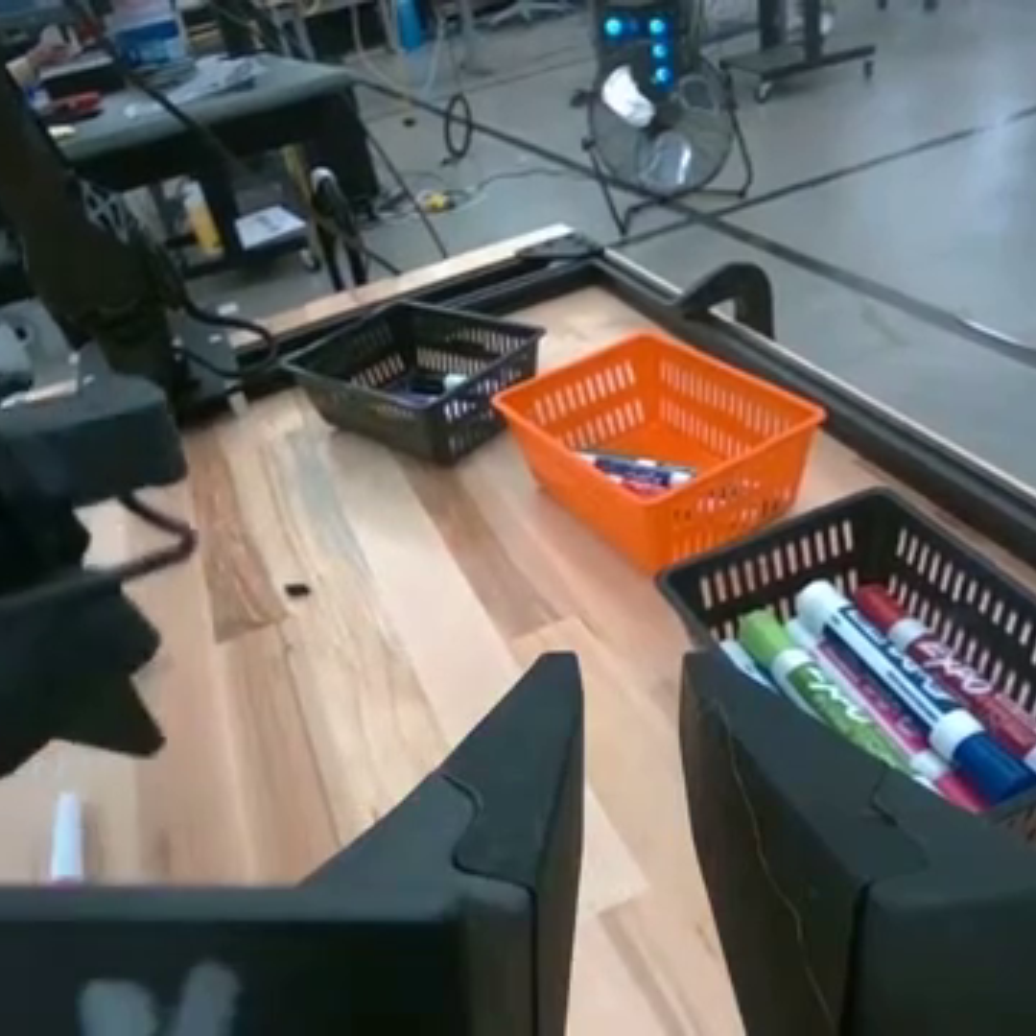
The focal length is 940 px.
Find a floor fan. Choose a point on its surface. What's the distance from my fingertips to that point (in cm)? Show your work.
Where the fingertips would meet: pixel (626, 681), depth: about 10.9 cm
Floor fan: pixel (666, 139), depth: about 345.8 cm
Forward = object depth - fingertip depth = 345.8 - 10.9 = 334.9 cm
Right of the fingertips: about 47.3 cm
Down from the fingertips: about -144.0 cm
Straight-line distance = sqrt(forward^2 + right^2 + down^2) = sqrt(334.9^2 + 47.3^2 + (-144.0)^2) = 367.6 cm
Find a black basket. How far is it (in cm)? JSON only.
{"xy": [410, 335], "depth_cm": 69.2}
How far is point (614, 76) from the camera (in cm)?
343.1
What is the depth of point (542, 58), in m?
5.182
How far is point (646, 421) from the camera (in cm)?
56.9
